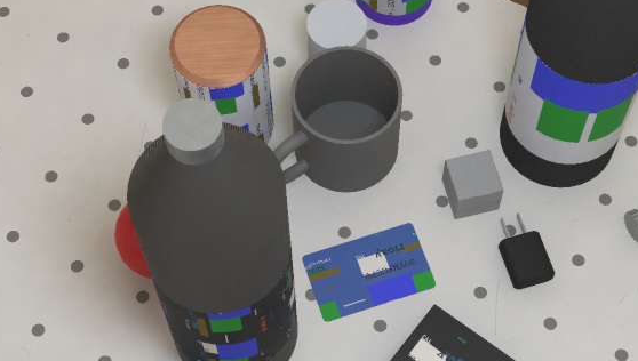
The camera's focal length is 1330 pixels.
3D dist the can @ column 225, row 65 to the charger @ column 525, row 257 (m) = 0.25
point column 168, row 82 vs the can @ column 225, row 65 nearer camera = can @ column 225, row 65
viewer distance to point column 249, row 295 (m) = 0.78
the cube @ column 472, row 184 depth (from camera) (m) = 0.96
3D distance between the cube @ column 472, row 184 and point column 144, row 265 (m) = 0.24
